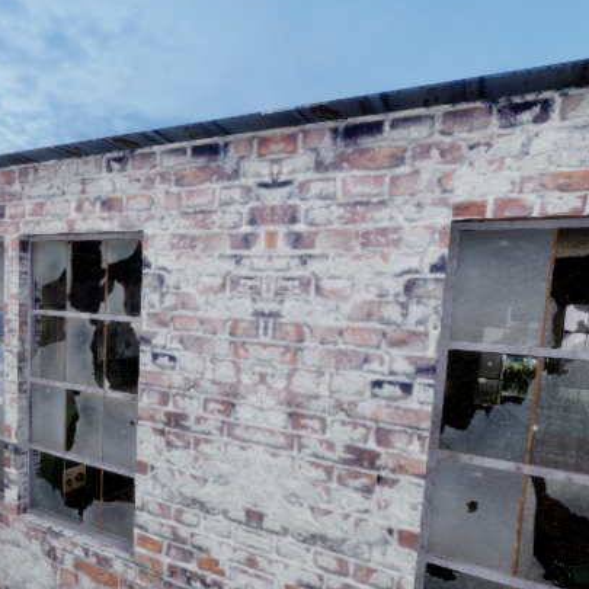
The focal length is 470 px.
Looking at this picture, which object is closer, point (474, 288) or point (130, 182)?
point (130, 182)

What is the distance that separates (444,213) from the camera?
3.26m

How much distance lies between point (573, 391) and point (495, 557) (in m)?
18.2

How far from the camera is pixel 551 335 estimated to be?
13951 mm

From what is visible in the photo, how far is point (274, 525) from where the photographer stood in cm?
356

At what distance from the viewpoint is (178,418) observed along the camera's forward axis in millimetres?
3960

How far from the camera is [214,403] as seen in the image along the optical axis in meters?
3.83

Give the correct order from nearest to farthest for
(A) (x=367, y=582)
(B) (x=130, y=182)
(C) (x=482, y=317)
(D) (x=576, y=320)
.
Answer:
(A) (x=367, y=582) < (B) (x=130, y=182) < (C) (x=482, y=317) < (D) (x=576, y=320)

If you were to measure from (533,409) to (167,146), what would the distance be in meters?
12.2

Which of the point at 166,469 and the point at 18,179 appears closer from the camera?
the point at 166,469

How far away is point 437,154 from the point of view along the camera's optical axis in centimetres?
330

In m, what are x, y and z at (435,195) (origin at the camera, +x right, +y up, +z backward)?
(0.90, 0.62, -3.29)

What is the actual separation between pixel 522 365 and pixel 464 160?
39.6 metres

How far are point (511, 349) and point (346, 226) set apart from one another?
137cm

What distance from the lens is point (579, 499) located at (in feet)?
32.1

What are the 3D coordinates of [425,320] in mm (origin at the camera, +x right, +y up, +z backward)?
(861, -196, -3252)

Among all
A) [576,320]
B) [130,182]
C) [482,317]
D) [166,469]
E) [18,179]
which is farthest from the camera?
[576,320]

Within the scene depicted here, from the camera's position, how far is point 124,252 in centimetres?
929

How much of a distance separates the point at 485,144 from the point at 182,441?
3.18 m

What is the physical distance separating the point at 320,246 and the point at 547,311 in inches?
1442

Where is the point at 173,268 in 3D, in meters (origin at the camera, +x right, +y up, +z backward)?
(-1.07, 0.22, -4.05)

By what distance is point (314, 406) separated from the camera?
3.50 meters

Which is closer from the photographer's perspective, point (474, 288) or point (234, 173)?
point (234, 173)
